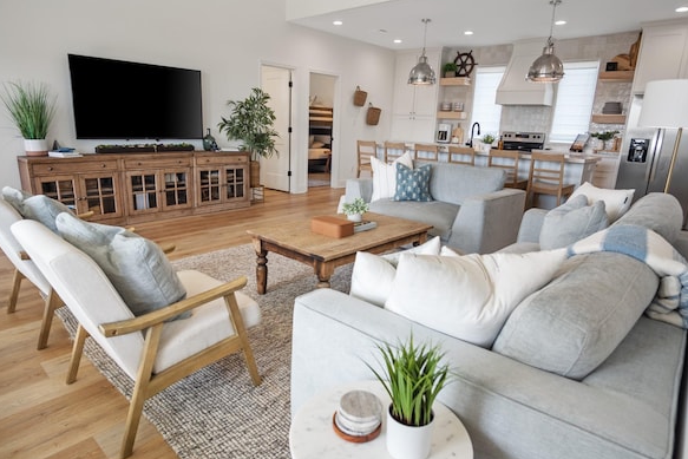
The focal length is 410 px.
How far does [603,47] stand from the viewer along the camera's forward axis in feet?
22.0

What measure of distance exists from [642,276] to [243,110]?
552cm

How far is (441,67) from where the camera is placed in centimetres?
814

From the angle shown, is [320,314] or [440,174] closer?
[320,314]

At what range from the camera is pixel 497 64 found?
777cm

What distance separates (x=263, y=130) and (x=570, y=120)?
5.14m

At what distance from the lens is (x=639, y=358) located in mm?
1193

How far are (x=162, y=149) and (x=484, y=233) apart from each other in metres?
3.94

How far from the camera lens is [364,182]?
4409 millimetres

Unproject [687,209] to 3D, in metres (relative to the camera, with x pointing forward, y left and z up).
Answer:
(5.69, -4.60, 0.27)

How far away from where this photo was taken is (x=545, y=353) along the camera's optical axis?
1.03 m

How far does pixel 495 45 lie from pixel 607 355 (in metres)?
7.88

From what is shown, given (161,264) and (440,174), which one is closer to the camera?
(161,264)

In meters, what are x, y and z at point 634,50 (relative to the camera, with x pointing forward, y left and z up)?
(6.19, -4.23, 2.62)

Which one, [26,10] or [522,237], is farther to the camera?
[26,10]

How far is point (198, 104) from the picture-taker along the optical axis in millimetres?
5551

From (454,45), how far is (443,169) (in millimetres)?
4769

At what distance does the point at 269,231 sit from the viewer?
291 centimetres

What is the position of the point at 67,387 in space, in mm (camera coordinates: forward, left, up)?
(1946, 1323, -757)

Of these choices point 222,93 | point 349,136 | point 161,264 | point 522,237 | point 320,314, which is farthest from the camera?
point 349,136

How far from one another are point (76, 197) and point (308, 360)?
408 centimetres

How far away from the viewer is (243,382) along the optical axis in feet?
6.63

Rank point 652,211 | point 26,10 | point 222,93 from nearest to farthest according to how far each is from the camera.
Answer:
1. point 652,211
2. point 26,10
3. point 222,93
